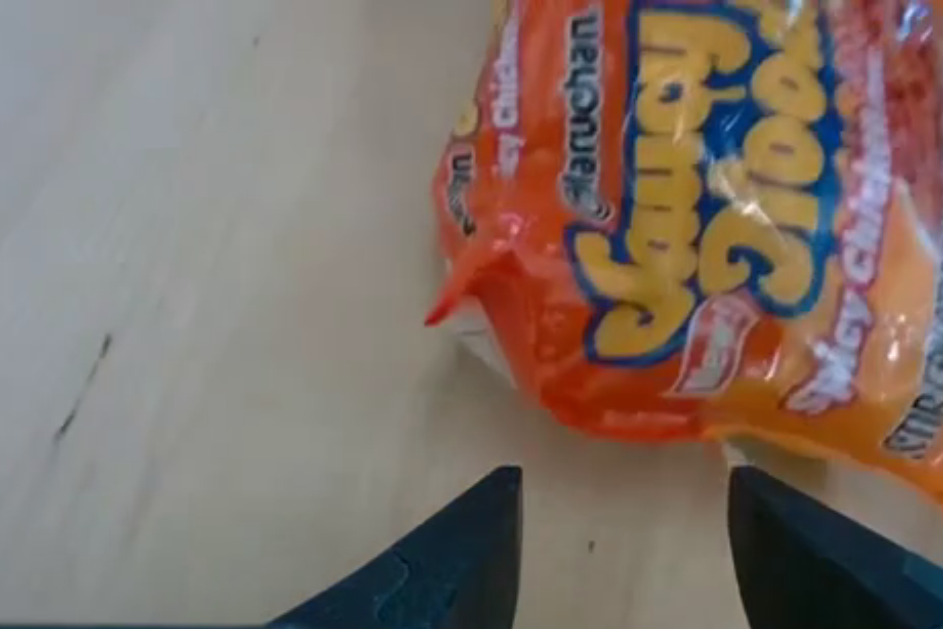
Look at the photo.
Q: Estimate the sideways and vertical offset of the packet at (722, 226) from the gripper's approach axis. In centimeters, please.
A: right 1.8 cm, up 4.0 cm
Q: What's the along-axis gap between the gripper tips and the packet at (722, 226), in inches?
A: ~0.9 in
